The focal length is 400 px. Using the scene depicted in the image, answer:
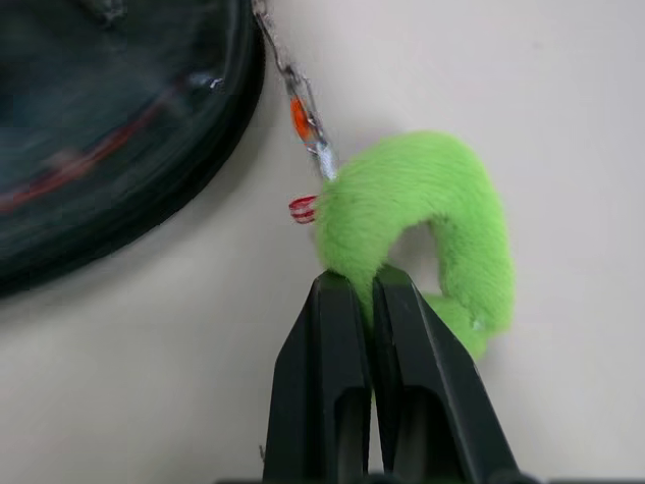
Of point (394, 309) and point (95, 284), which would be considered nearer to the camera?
point (394, 309)

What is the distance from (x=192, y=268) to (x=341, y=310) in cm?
6.1

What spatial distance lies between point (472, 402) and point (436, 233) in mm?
52

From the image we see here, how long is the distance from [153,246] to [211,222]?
1.8 cm

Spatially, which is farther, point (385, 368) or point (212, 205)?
point (212, 205)

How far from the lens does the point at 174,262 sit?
117 mm

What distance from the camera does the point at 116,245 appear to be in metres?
0.115

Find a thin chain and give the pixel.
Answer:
(303, 123)

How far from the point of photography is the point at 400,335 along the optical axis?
0.068m

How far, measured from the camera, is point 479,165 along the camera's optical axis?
105mm

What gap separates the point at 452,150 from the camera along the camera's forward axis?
0.327 ft

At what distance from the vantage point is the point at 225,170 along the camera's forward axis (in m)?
0.129

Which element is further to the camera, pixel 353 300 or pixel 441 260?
pixel 441 260

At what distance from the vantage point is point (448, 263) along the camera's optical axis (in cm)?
10.7

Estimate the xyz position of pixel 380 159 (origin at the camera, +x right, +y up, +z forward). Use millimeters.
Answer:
(13, 19, 94)

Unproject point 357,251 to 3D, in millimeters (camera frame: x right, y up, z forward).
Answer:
(7, -2, 84)

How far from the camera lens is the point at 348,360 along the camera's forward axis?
0.067 m

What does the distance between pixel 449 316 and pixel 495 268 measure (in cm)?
1.8
